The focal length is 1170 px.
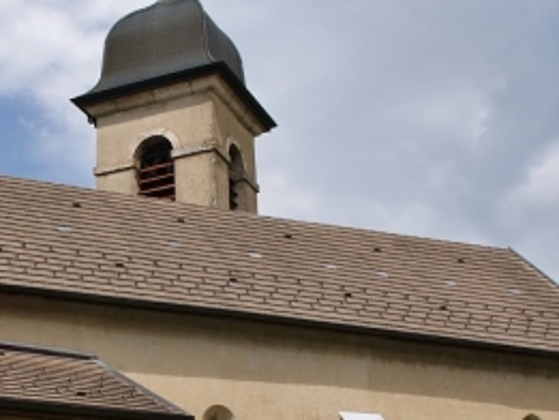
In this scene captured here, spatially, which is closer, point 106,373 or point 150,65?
point 106,373

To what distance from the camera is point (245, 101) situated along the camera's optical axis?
30096mm

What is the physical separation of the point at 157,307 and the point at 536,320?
350 inches

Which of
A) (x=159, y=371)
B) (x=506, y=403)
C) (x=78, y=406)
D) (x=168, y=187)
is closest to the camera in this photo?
(x=78, y=406)

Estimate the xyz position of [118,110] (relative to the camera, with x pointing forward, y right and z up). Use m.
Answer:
(29.12, -3.99, 2.48)

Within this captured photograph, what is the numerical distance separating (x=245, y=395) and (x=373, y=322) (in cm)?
315

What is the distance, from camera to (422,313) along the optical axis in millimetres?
23208

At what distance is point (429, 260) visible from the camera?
25.8 metres

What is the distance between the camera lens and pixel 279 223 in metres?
24.9

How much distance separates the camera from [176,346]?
19869 mm

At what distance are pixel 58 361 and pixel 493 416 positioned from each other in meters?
9.20

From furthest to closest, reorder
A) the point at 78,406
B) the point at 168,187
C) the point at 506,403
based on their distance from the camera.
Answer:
the point at 168,187 > the point at 506,403 > the point at 78,406

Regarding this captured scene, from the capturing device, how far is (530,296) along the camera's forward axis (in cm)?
2589

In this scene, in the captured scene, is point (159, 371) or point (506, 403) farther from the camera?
point (506, 403)

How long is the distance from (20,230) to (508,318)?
10.2 meters

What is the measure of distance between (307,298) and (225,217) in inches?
133

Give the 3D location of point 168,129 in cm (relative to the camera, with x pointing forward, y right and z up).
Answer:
(2873, -273, 197)

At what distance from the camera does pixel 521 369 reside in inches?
941

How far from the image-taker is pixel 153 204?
2370 centimetres

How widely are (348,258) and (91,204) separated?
17.9 feet

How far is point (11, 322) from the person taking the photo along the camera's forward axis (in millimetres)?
18446

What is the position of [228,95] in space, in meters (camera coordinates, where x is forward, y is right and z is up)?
(29.23, -1.29, 2.82)
